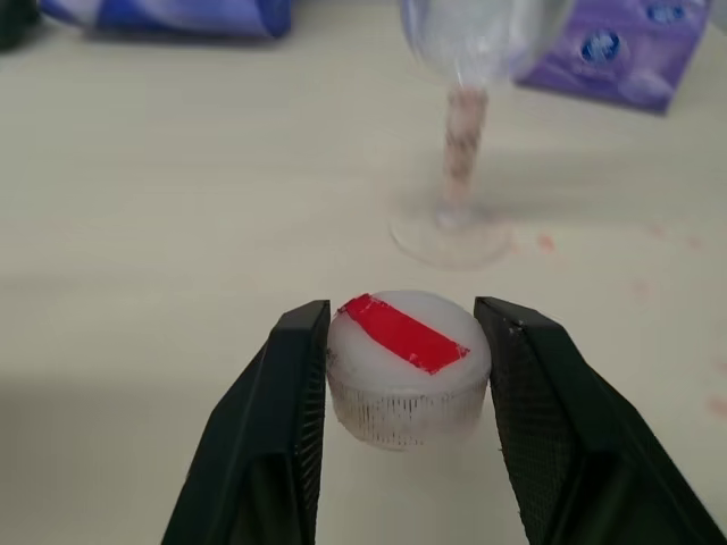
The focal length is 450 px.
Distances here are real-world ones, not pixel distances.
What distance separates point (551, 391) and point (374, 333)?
34 mm

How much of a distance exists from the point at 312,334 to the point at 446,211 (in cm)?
18.2

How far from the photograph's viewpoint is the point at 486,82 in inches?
7.08

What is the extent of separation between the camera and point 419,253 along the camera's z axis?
0.244 metres

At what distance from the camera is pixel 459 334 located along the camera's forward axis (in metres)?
0.086

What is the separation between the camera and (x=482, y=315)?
95 millimetres

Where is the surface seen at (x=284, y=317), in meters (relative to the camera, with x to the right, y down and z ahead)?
(-0.014, 0.009, 0.087)

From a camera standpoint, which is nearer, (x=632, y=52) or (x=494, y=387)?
(x=494, y=387)

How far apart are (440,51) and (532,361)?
152mm

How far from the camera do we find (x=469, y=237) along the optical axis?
25.1cm

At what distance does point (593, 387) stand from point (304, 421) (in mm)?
42

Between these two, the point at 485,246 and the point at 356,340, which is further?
the point at 485,246

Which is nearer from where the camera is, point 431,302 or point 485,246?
point 431,302

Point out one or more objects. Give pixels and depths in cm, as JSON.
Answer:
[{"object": "white ribbed cap", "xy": [407, 366], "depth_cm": 8.1}]

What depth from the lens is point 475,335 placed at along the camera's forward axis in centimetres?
8.7

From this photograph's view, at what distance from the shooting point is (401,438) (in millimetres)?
83

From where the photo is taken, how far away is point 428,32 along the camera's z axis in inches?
7.11

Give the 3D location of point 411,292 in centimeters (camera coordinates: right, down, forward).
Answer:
(1.2, 0.4, 9.8)
